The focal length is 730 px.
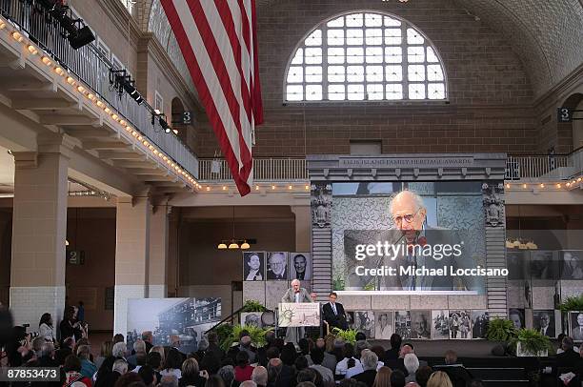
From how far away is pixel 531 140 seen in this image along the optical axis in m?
32.8

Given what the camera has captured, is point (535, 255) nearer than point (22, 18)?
No

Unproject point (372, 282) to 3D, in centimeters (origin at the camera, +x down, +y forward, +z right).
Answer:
(262, 2147, 239)

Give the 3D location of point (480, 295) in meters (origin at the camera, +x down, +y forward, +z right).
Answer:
(2.93, 21.14, 5.47)

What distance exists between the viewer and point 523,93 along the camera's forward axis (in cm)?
3306

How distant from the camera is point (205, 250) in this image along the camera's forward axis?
33.2 m

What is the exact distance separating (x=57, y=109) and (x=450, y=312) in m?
12.5

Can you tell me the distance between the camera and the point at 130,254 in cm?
2288

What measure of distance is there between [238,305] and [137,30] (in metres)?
14.3

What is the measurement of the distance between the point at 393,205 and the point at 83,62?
10.6m

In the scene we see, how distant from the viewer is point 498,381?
1459cm

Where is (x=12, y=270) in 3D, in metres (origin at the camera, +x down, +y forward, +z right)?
(1.61, 15.33, -5.84)

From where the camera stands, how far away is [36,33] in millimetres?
12406

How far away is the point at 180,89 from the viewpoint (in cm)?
2898

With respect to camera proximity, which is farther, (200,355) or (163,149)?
(163,149)

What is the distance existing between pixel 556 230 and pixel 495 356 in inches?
586

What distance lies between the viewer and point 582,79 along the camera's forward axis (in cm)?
2741

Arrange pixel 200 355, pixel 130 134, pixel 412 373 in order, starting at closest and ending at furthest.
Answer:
pixel 412 373 < pixel 200 355 < pixel 130 134

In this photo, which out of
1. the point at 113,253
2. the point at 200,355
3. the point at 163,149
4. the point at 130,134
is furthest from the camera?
the point at 113,253

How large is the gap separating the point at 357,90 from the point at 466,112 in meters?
5.00

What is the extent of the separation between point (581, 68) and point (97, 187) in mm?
18153

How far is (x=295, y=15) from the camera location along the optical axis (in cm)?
3359

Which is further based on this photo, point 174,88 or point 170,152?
point 174,88
